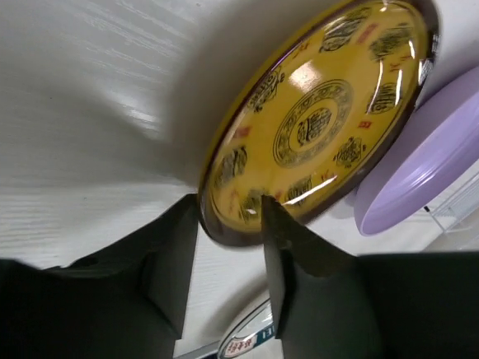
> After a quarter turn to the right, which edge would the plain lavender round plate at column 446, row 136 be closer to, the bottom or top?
bottom
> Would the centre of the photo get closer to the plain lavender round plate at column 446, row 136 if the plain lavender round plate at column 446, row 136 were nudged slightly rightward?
no
